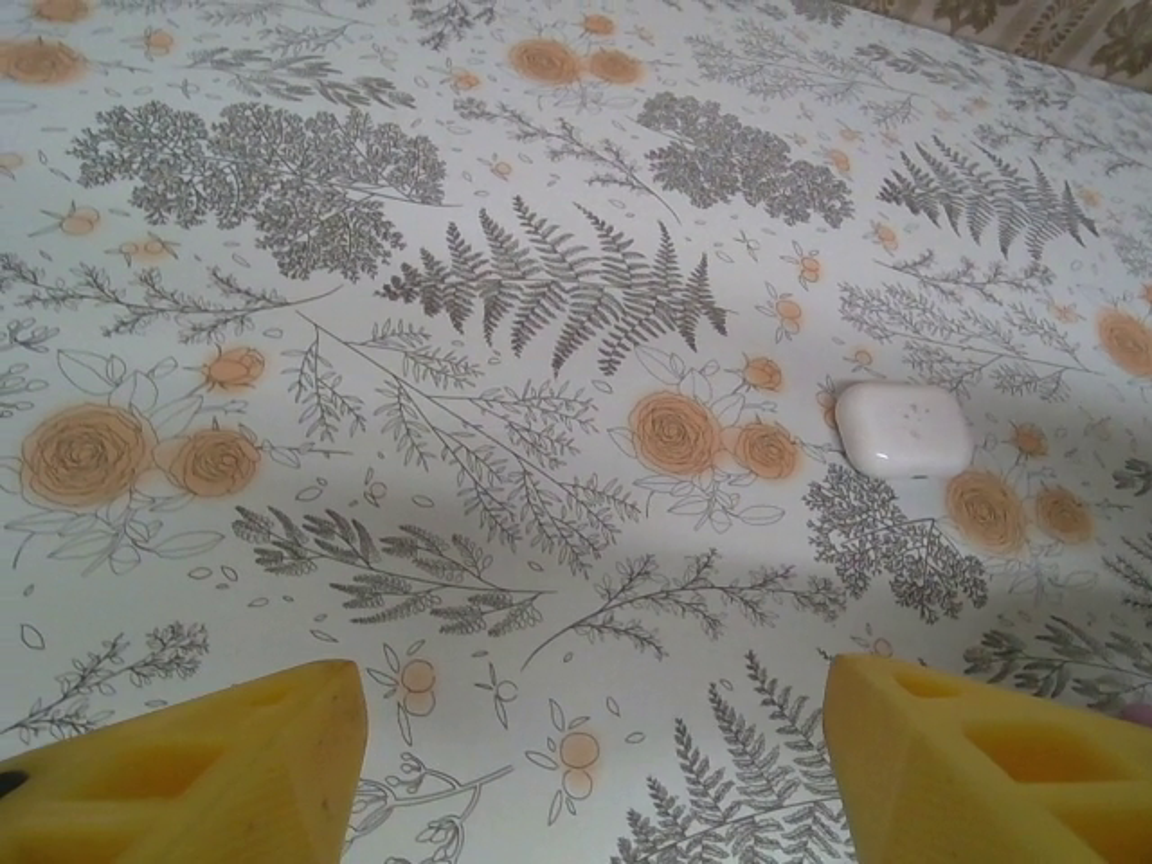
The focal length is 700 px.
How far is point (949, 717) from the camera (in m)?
0.07
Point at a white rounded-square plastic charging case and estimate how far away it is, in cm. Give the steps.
Location: (902, 431)
Edges: (839, 430), (969, 430)
Size in pixels = 969 - 839 = 130 px
Physical size ≈ 5.9 cm
Distance from the camera = focal length × physical size / size in pixels = 700 × 5.9 / 130 = 31.8 cm
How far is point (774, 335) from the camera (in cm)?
33.4
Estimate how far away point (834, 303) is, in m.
0.35
